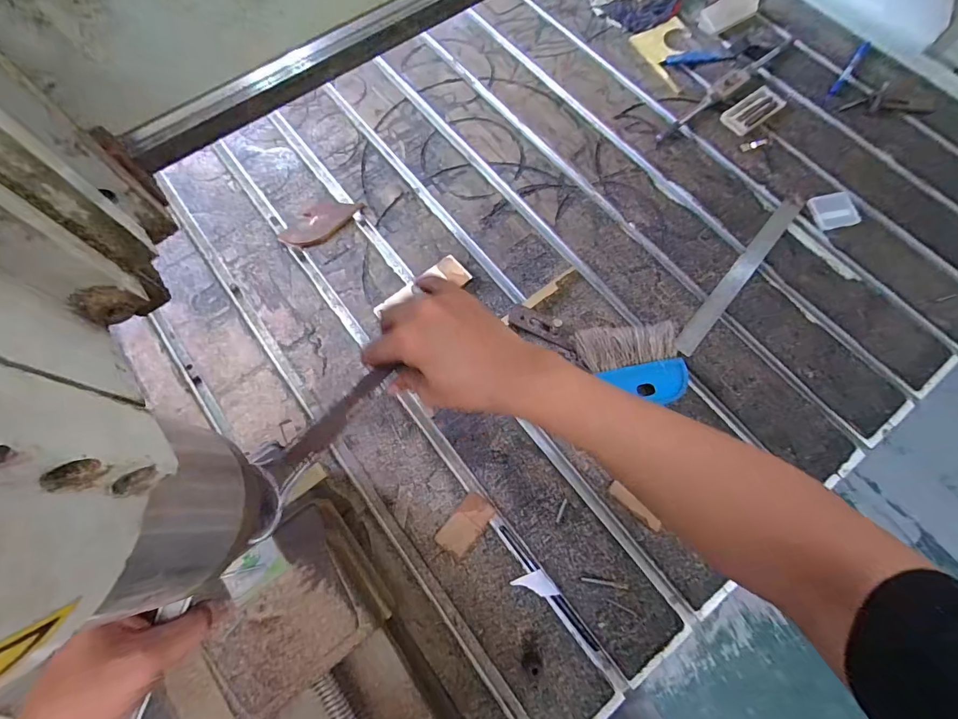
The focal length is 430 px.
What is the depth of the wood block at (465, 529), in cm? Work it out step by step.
Edge pixels: (486, 499), (445, 550)
Actual size ~ 7.4 cm
Apparent size = sqrt((486 - 445)**2 + (550 - 499)**2) = 65 px
Depth = focal length * actual size / apparent size = 430 * 7.4 / 65 = 49.0 cm
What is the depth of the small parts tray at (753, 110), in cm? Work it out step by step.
Edge pixels: (727, 128), (778, 94)
Actual size ~ 9.5 cm
Apparent size = sqrt((778 - 727)**2 + (128 - 94)**2) = 61 px
Depth = focal length * actual size / apparent size = 430 * 9.5 / 61 = 67.0 cm
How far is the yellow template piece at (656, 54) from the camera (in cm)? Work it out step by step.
Edge pixels: (674, 16), (675, 93)
Actual size ~ 12.8 cm
Apparent size = sqrt((675 - 674)**2 + (93 - 16)**2) = 77 px
Depth = focal length * actual size / apparent size = 430 * 12.8 / 77 = 71.5 cm
